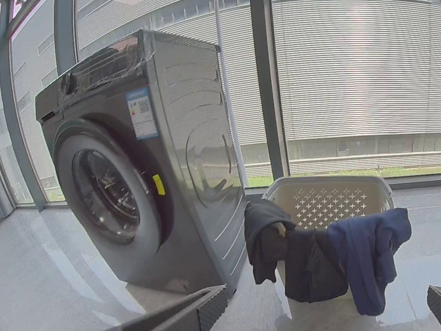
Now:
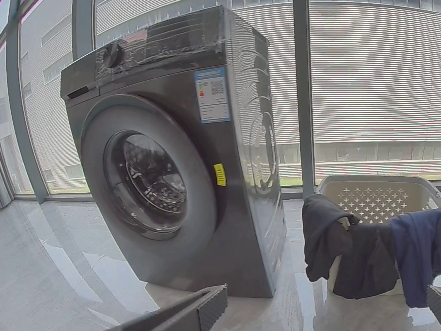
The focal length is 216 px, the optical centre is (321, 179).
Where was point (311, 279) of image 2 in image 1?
[257, 282]
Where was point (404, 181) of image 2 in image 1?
[359, 182]
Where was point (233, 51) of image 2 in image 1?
[156, 70]
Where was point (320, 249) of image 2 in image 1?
[257, 253]
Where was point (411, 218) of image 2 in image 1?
[348, 224]
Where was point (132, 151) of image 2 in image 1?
[97, 164]
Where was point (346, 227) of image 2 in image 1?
[282, 233]
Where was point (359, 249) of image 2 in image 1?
[299, 254]
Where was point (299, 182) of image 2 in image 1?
[270, 181]
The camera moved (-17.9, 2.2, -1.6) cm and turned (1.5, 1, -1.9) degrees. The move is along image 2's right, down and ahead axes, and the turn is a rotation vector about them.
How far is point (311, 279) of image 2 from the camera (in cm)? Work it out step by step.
Same point in image 1: (257, 282)
Lens distortion: too large to triangulate
Estimated depth ≈ 58.4 cm
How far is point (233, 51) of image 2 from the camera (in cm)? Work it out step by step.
Same point in image 1: (156, 70)
Lens distortion: too large to triangulate
Estimated depth ≈ 39.1 cm
